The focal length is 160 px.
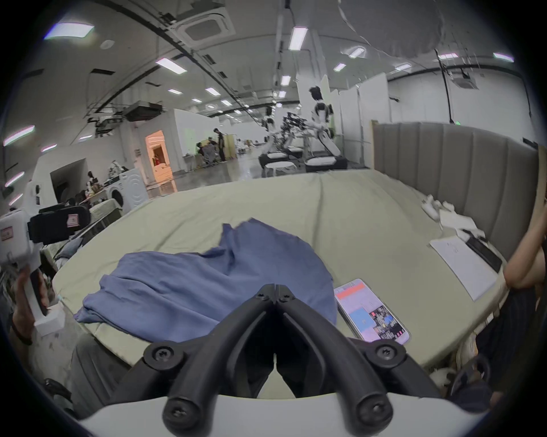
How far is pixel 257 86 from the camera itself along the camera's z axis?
6.44 meters

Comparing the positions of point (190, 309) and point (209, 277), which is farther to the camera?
point (209, 277)

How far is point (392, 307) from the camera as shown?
19.7 centimetres

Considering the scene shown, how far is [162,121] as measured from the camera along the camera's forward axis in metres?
5.37

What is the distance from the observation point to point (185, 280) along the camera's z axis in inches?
12.45

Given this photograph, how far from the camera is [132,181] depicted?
6.837 ft

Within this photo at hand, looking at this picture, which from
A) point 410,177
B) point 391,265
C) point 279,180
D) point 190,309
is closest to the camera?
point 190,309

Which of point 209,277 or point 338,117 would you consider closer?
point 209,277

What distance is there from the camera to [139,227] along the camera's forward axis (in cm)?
63.9

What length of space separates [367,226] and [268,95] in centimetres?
889.2

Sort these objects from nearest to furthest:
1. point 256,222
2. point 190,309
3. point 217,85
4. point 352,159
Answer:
point 190,309, point 256,222, point 352,159, point 217,85

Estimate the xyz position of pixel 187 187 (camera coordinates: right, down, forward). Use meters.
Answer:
(-2.319, -0.845, 3.918)

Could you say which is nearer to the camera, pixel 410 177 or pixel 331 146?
pixel 410 177

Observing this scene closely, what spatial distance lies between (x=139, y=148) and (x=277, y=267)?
911.6 cm

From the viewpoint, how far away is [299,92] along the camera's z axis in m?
4.79

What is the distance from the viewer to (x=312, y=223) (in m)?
0.48

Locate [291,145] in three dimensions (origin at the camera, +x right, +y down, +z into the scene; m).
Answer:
(0.621, -2.489, 5.153)

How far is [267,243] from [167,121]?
26.791ft

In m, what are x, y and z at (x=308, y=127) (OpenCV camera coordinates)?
(0.534, -1.413, 2.206)

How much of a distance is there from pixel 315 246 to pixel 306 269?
9.3cm

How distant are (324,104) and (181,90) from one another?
7.67m

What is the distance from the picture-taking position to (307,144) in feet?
13.81

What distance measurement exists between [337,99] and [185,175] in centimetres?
613.7
